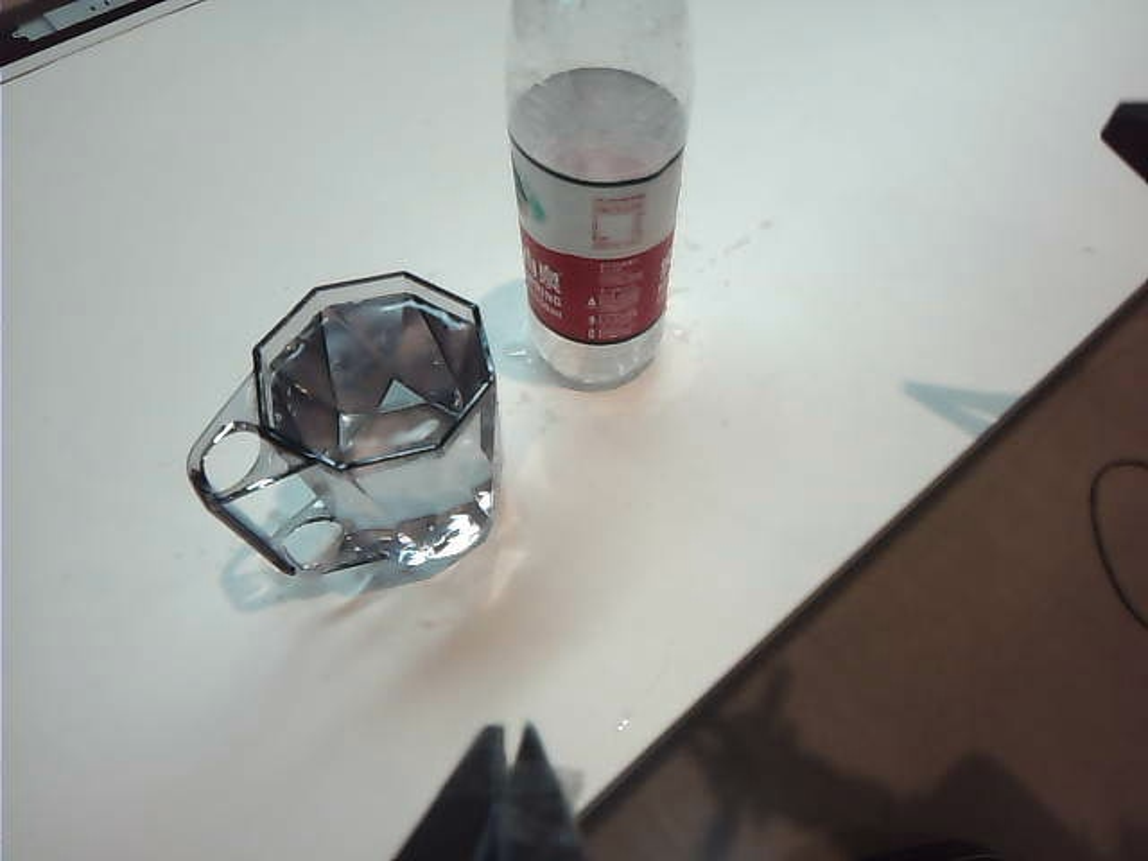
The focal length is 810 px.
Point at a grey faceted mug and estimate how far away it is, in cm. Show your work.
Location: (356, 476)
Edges: (207, 426), (495, 426)
Size in the image = 495 - 207 = 288 px
Physical size ≈ 9.5 cm
Depth = focal length × physical size / size in the image = 810 × 9.5 / 288 = 26.7 cm
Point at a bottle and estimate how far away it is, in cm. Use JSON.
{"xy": [600, 70], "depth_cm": 26.1}
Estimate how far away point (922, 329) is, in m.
0.413
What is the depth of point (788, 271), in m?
0.433
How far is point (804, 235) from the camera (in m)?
0.447
